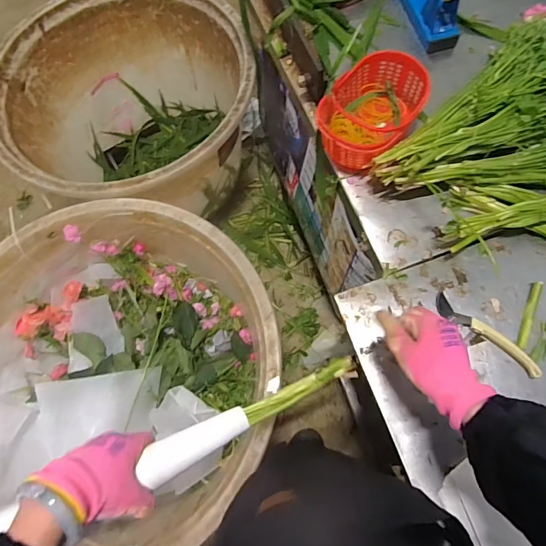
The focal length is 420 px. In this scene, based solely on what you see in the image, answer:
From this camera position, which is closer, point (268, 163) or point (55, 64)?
point (55, 64)

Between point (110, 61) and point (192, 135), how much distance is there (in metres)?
0.387

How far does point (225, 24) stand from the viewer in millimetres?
1163

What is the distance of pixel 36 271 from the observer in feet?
3.364

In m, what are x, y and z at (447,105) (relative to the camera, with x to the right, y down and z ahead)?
(0.300, -0.289, 0.687)

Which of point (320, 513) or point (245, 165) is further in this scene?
point (245, 165)

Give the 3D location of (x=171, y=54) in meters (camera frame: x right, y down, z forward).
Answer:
(-0.363, -0.782, 1.423)

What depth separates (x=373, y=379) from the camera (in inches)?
24.58

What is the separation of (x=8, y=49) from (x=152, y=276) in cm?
78.4

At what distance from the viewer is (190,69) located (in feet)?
4.785

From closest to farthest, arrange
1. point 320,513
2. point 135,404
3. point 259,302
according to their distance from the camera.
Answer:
1. point 320,513
2. point 259,302
3. point 135,404

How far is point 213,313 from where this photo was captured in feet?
3.776

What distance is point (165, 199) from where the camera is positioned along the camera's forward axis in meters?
1.172

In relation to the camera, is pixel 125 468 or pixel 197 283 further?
pixel 197 283

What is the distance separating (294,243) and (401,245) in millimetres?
824

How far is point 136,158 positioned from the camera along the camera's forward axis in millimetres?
1588

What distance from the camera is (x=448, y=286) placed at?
0.649m

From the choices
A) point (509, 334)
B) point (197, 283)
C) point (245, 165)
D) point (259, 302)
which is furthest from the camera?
point (245, 165)

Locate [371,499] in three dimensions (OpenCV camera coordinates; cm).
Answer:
(11.9, 26.9, 52.8)

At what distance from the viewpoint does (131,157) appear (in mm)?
1586

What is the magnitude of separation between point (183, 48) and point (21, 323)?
100.8cm

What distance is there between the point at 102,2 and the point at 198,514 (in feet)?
4.623

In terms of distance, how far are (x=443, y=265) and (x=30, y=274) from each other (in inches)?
36.58
